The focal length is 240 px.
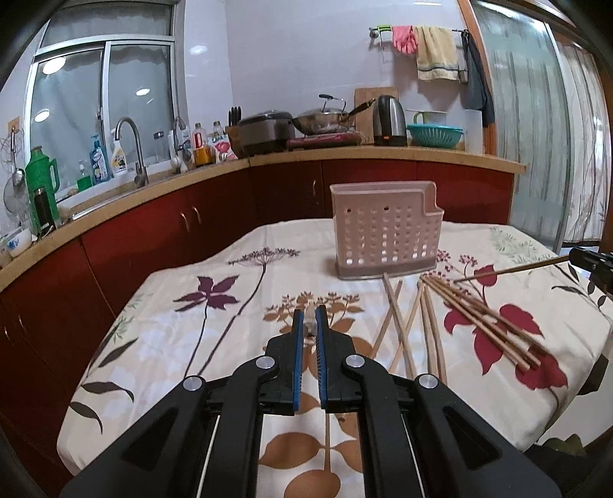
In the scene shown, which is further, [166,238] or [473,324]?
[166,238]

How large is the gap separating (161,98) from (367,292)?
1.729 metres

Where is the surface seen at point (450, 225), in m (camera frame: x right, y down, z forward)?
(0.410, -0.094, 0.581)

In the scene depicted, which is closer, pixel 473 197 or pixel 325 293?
pixel 325 293

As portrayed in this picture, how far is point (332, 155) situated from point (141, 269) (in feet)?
2.534

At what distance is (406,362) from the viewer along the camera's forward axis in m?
0.226

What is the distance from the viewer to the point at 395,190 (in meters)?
0.310

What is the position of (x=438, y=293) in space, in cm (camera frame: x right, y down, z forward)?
(20.2, 5.5, 31.9)

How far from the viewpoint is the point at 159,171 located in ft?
3.563

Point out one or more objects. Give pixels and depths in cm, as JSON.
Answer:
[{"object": "perforated holder", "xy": [387, 230], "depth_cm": 34.0}, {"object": "flowered tablecloth", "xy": [230, 307], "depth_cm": 34.9}]

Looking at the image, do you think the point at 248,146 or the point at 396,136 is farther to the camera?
the point at 248,146

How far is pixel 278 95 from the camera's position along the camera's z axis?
4.271 feet

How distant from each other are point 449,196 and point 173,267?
98.7cm

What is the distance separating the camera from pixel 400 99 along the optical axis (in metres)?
1.016

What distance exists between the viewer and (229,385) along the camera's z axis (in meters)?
0.067

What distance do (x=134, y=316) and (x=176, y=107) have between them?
1.510 metres

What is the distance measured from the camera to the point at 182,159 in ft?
3.634

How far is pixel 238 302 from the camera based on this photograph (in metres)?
0.358
